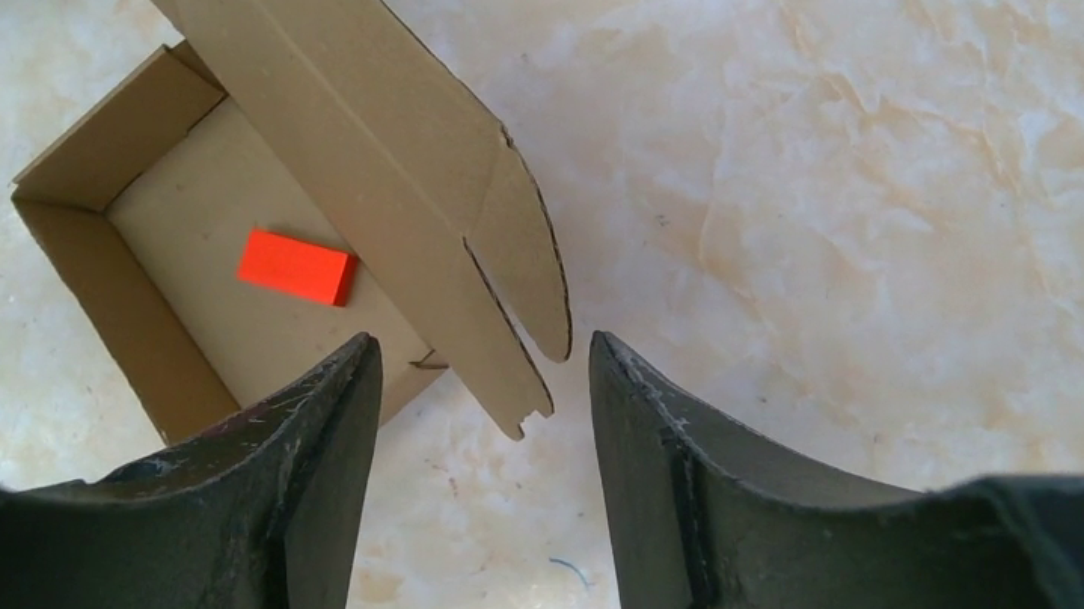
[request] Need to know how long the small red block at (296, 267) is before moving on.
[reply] 5.2 centimeters.
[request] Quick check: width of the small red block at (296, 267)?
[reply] 2.4 centimeters.
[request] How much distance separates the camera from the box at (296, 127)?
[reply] 22.3 centimeters.
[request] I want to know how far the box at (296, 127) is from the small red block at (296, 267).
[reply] 9.0 centimeters.
